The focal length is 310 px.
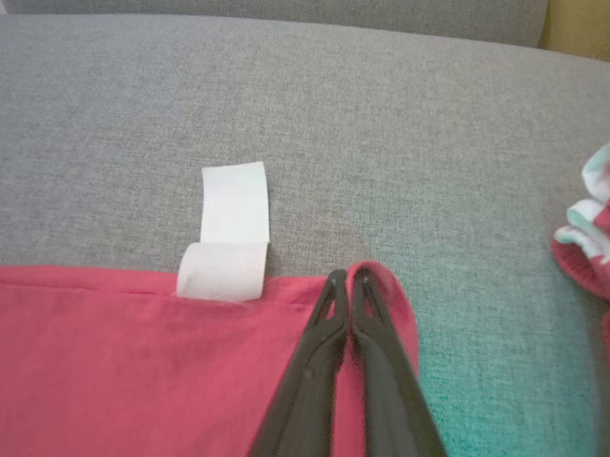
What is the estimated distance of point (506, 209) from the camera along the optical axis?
120mm

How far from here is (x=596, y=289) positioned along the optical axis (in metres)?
0.095

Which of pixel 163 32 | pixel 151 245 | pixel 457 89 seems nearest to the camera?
pixel 151 245

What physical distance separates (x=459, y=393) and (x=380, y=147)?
102 millimetres

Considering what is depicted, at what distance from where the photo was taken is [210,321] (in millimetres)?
105

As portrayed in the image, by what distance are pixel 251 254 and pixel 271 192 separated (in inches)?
1.19

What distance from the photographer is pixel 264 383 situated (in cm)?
9.6

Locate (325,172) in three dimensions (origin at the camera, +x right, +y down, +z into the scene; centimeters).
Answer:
(0.9, -2.3, 13.3)

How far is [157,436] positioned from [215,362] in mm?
26

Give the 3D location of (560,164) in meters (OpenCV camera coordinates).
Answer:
(0.116, -0.030, 0.129)

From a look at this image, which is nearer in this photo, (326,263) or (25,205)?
(326,263)

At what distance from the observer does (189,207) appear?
0.130 m

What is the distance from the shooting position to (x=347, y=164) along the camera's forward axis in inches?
5.30

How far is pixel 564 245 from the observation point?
4.14 inches

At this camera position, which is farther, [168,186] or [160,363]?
[168,186]

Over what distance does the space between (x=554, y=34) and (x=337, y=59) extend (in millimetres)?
280

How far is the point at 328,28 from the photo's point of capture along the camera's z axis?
18.6 cm
